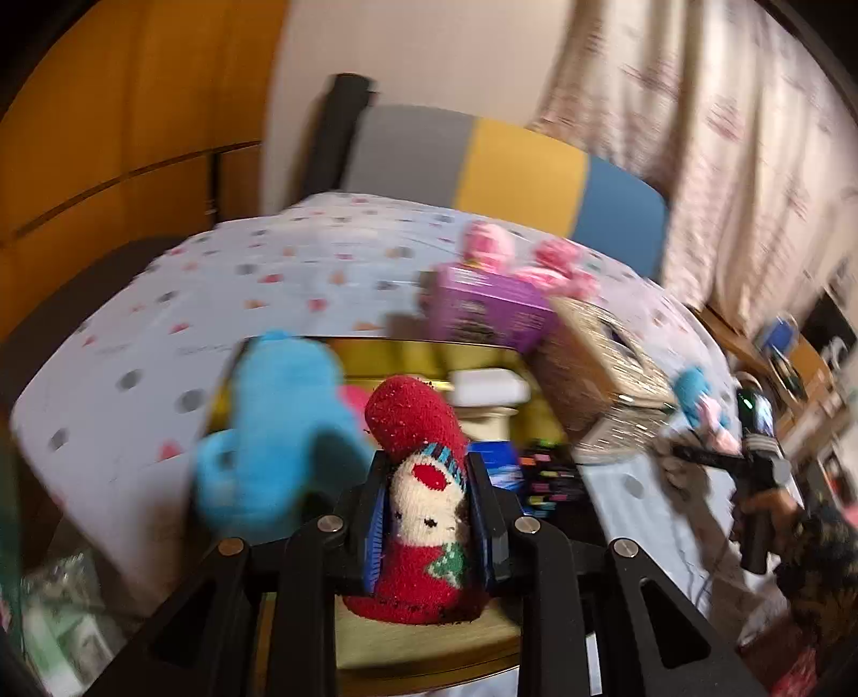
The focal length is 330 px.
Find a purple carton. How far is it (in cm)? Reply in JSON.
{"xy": [475, 306], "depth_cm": 30.9}
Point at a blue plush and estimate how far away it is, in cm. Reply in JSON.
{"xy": [293, 441], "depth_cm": 17.8}
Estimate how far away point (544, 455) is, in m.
0.250
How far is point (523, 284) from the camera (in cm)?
34.1
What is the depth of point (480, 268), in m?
0.390
